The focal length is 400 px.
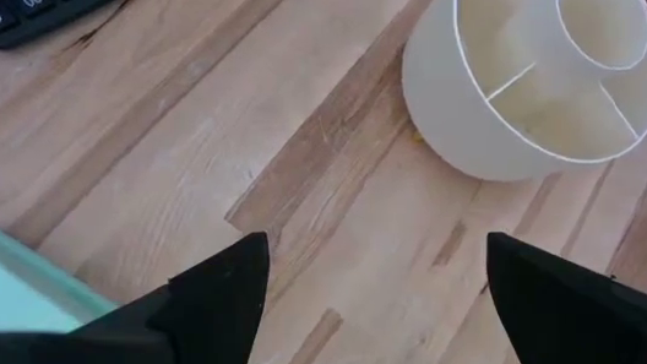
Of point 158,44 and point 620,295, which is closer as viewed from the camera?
point 620,295

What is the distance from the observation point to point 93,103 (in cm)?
24.9

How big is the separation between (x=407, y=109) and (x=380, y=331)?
0.162m

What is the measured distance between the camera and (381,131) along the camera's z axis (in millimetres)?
292

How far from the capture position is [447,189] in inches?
11.71

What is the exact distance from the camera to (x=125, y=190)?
0.246m

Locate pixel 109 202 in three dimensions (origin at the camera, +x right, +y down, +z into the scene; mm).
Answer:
(-128, 12, 243)

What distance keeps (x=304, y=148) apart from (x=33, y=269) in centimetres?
16.6

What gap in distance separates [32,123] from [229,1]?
5.72 inches

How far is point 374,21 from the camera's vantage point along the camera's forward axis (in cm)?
30.6

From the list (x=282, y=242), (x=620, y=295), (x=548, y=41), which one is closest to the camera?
(x=620, y=295)

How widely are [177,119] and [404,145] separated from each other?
0.160 meters

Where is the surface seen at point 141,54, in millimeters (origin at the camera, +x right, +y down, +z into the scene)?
(-117, -82, 261)

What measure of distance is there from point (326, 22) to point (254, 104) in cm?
8.6

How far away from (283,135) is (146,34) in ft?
0.359

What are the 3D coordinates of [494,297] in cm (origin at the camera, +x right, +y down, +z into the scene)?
(4.4, 2.9, 9.9)

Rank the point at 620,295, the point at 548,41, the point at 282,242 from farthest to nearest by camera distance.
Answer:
the point at 282,242 > the point at 548,41 > the point at 620,295

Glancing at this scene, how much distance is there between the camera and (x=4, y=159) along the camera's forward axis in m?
0.234

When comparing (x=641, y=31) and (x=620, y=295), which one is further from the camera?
(x=641, y=31)

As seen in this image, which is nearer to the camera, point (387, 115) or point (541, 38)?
point (541, 38)

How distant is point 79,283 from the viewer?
0.744ft

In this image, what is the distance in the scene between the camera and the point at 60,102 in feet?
0.805

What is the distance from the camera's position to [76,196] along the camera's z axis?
23.9 centimetres
